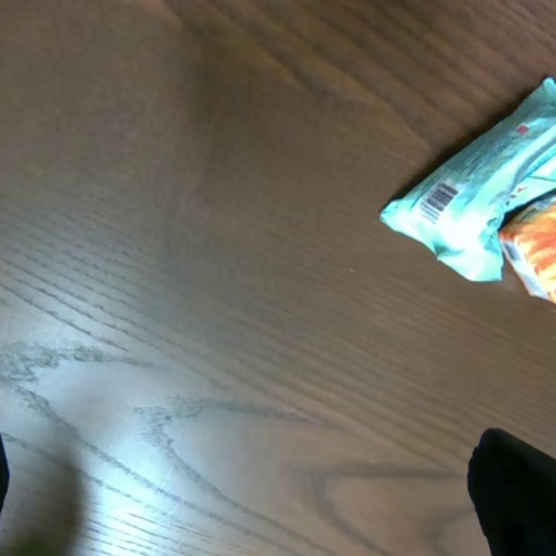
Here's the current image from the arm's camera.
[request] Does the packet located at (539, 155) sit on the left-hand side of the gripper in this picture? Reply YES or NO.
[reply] NO
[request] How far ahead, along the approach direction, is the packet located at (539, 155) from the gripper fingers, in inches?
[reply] Something like 7.6 inches.
